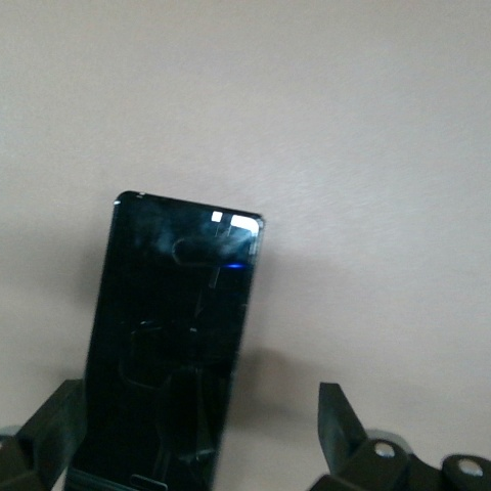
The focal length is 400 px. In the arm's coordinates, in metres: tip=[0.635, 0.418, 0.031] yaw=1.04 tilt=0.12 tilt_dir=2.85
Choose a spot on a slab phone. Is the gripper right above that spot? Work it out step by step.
Slab phone: pixel (176, 338)
Going straight down, the gripper lands at: (208, 380)
Error right in the image ≈ -0.014 m
Error up in the image ≈ 0.020 m
Image right, in the arm's axes = (cos(yaw), sin(yaw)) = (cos(1.04), sin(1.04)) = (0.506, 0.862)
Image up, in the arm's axes = (-sin(yaw), cos(yaw)) = (-0.862, 0.506)
Move = error right × image right + error up × image up = -0.014 × (0.506, 0.862) + 0.020 × (-0.862, 0.506) = (-0.024, -0.002) m
New position = tip + move = (0.635, 0.418) + (-0.024, -0.002) = (0.611, 0.416) m
Distance to move = √((-0.024)² + (-0.002)²) = 0.024 m
Lined up (within 0.02 m)? 0.024 ≥ 0.02, so no
